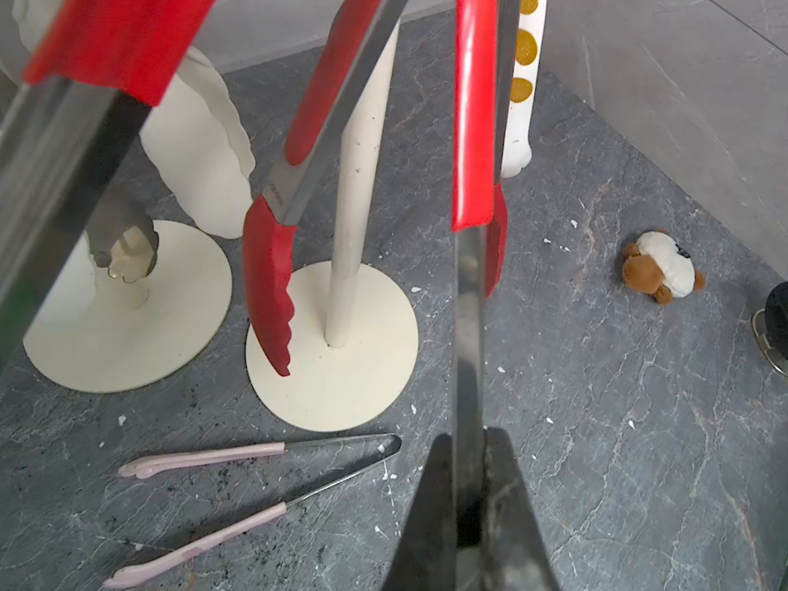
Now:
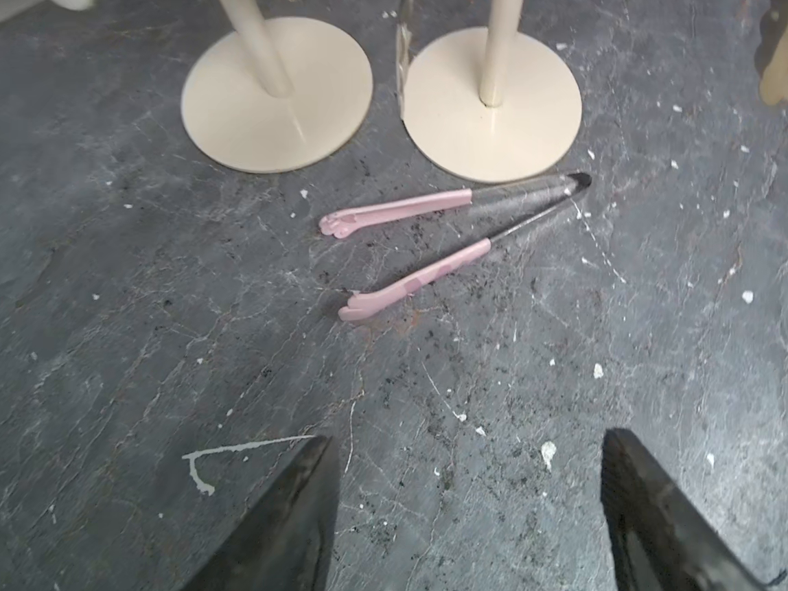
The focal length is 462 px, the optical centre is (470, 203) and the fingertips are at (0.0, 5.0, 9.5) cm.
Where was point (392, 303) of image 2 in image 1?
[168, 569]
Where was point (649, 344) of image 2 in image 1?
out of view
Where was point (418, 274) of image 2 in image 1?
[201, 541]
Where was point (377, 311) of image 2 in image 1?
[148, 579]
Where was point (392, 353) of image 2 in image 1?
out of view
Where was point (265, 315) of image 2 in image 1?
[31, 566]
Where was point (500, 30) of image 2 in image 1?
[340, 286]
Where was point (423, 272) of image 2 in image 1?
[207, 540]
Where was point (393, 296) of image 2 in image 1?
[168, 565]
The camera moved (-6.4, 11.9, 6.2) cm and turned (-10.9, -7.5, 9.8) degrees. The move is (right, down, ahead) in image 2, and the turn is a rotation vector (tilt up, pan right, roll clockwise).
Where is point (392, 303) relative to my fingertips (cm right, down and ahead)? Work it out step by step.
Same point in image 1: (168, 569)
Lens distortion: small, but non-square pixels can throw off triangulation
Depth ≈ 27.2 cm
Right of the camera ≈ -4.6 cm
Down from the camera ≈ 5.5 cm
Offset = (right, down, depth) - fingertips = (-4.6, 5.5, 27.2) - (0.0, 5.0, 9.5) = (-4.6, 0.5, 17.7) cm
Between the fingers? no
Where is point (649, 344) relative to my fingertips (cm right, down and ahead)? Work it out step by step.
Same point in image 1: out of view, so can't triangulate
Depth ≈ 28.2 cm
Right of the camera ≈ 10.9 cm
Down from the camera ≈ 8.1 cm
Offset = (right, down, depth) - fingertips = (10.9, 8.1, 28.2) - (0.0, 5.0, 9.5) = (10.9, 3.1, 18.7) cm
Between the fingers? no
